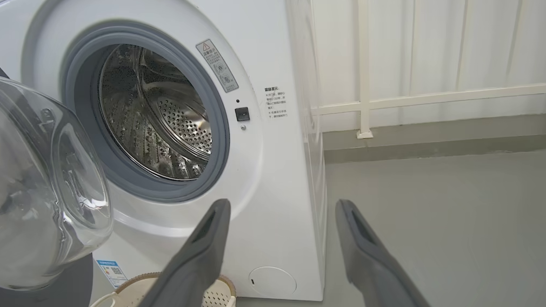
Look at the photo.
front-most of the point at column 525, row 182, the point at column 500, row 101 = point at column 525, row 182
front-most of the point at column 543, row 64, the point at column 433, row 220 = point at column 433, row 220
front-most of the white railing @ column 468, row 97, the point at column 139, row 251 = point at column 139, row 251
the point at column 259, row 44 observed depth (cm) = 35.7
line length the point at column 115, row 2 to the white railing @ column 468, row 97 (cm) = 120.1
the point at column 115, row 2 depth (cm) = 38.3
